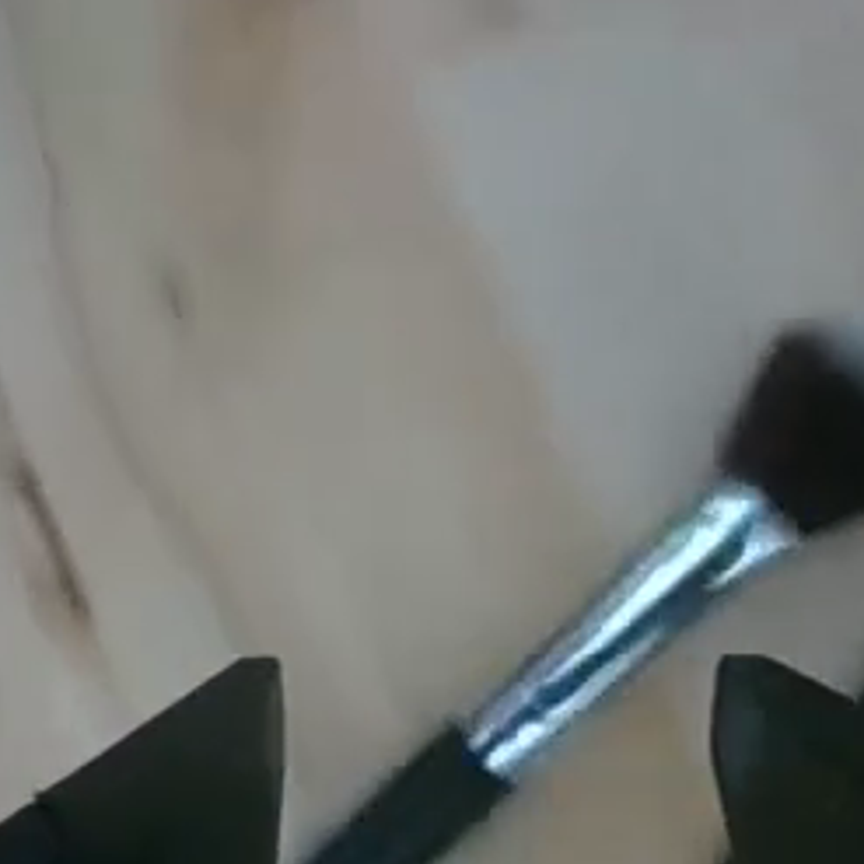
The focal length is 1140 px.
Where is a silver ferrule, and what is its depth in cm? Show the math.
Location: (729, 536)
Edges: (472, 750), (767, 503)
Size in pixels = sqrt((767 - 472)**2 + (750 - 503)**2) = 385 px
True size ~ 4.8 cm
Distance = focal length * true size / size in pixels = 1140 * 4.8 / 385 = 14.2 cm
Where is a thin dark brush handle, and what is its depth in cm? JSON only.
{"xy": [442, 792], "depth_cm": 14.5}
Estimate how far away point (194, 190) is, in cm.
17.3
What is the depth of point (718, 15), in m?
0.149
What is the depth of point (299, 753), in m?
0.159
